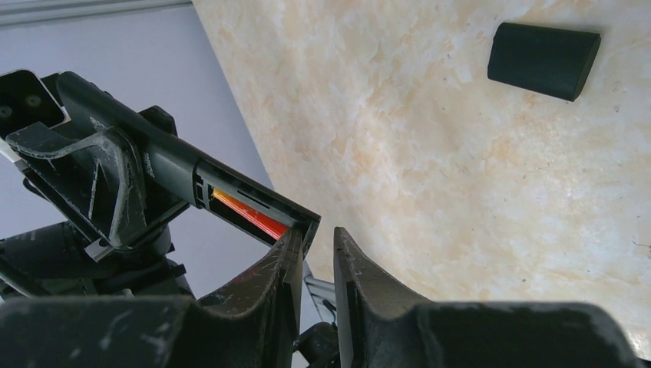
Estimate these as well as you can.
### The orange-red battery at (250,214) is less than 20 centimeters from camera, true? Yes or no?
Yes.

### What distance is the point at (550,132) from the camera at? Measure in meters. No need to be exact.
The camera is 0.23 meters from the point at (550,132).

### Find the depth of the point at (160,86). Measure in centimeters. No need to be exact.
Close to 73 centimeters.

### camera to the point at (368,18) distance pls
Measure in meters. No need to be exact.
Estimated at 0.33 meters.

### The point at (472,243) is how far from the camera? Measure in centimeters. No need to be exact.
Around 33 centimeters.

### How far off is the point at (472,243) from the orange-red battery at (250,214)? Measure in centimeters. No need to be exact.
Approximately 26 centimeters.

